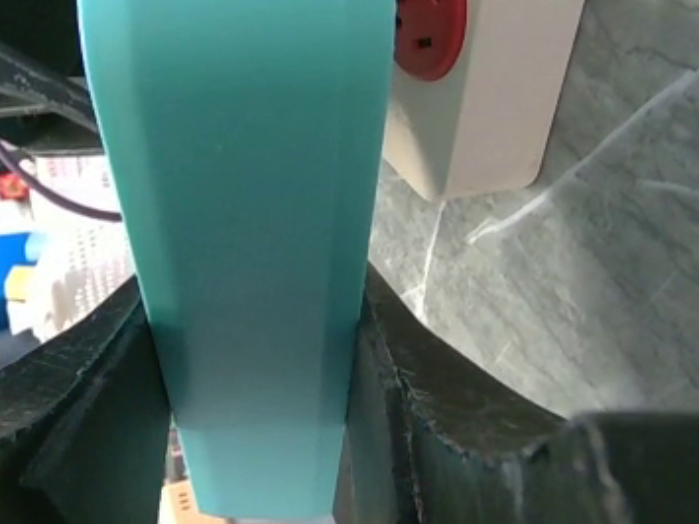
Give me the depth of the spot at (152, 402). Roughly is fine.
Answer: 120 millimetres
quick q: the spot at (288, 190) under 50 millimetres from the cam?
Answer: nope
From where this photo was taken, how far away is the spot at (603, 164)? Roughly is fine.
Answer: 181 millimetres
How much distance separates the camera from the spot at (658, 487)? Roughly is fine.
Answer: 34 millimetres
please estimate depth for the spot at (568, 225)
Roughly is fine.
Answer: 197 millimetres
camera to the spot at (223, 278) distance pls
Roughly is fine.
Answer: 98 millimetres
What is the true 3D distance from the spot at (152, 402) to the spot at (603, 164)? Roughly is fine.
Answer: 116 millimetres
